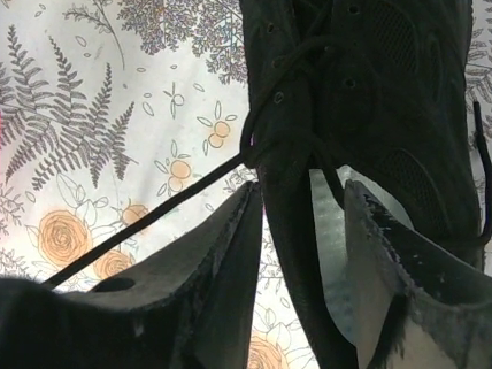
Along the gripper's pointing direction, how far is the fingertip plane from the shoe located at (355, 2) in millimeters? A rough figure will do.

74

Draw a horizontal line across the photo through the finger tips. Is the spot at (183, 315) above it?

no

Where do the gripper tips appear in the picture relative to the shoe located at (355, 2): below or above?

below

